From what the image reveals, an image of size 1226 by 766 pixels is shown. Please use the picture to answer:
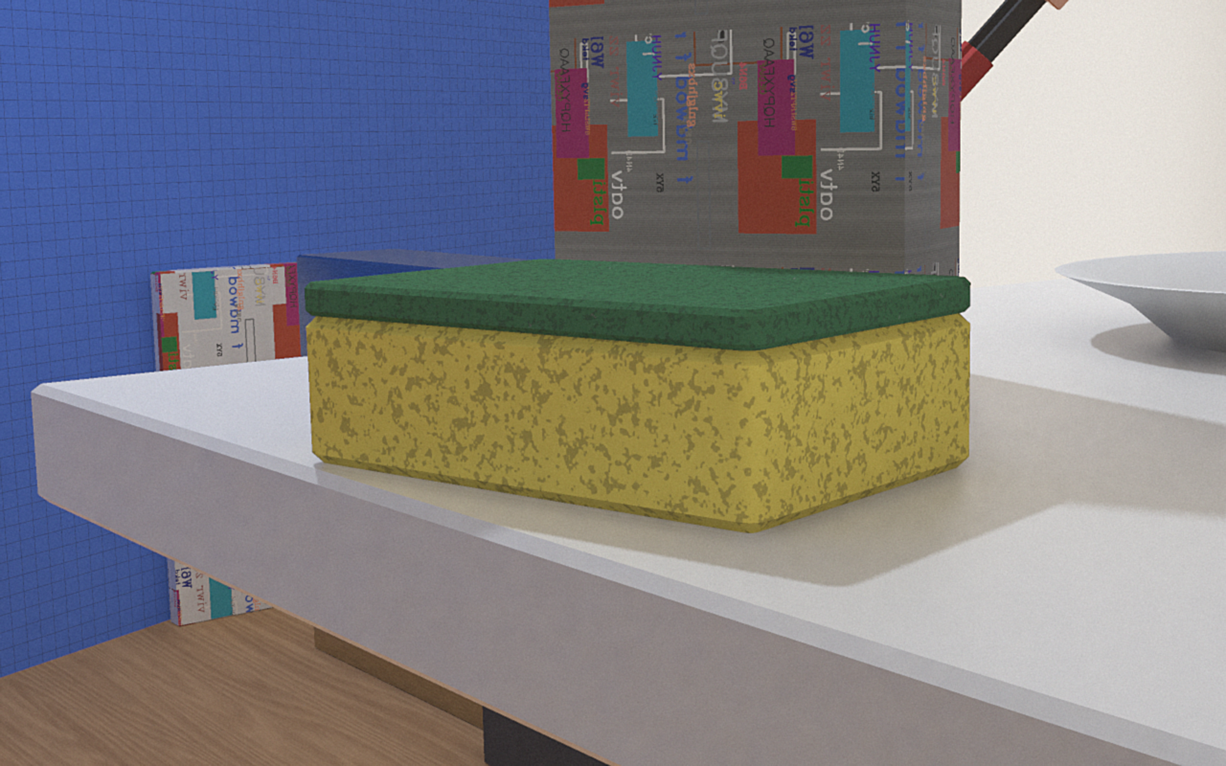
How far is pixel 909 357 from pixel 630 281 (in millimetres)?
50

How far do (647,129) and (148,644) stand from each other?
3.126m

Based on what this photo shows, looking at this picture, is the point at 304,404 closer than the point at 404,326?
No

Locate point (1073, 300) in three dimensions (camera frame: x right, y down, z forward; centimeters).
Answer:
(15.6, -2.8, 57.3)

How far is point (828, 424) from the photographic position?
0.257 m

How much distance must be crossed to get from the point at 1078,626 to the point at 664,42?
0.228 metres

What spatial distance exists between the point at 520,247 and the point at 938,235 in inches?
164.17

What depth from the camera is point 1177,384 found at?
1.254 ft

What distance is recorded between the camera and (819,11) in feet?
1.231

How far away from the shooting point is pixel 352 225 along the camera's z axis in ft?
12.917

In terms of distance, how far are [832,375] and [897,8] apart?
13.9cm

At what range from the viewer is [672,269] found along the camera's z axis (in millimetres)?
317

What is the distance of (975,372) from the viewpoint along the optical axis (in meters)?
0.407

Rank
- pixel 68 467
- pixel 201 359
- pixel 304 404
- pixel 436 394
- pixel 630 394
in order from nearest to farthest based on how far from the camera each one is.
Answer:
pixel 630 394, pixel 436 394, pixel 304 404, pixel 68 467, pixel 201 359

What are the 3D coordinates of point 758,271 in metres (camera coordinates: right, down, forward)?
(0.026, -0.020, 0.308)

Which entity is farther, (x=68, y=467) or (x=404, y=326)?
(x=68, y=467)

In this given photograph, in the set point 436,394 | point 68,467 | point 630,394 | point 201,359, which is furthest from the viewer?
point 201,359

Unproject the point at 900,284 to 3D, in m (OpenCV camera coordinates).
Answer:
(0.047, -0.016, 0.276)

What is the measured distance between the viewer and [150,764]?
105.80 inches

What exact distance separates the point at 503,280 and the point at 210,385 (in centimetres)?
13.7

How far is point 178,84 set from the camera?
3.443 meters

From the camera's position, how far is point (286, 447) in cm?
32.6
